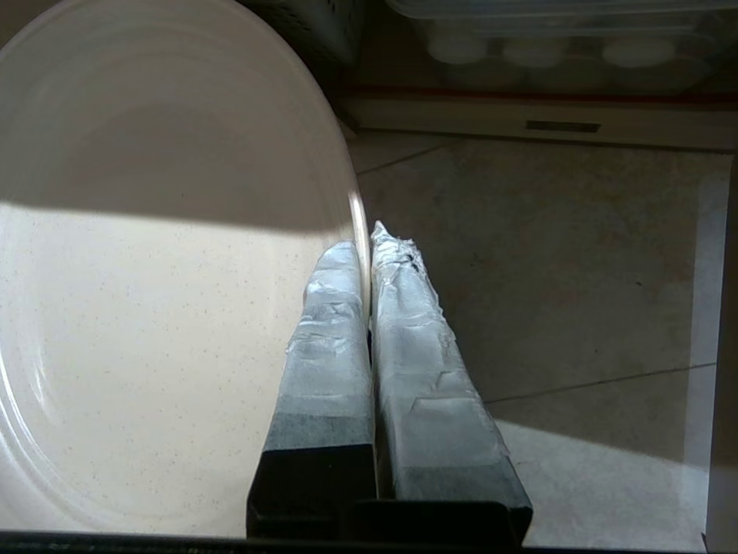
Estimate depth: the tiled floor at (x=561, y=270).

Approx. 625 millimeters.

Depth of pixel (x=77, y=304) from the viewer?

Approx. 187 millimeters.

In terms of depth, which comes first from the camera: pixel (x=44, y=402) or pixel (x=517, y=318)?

Pixel (x=44, y=402).

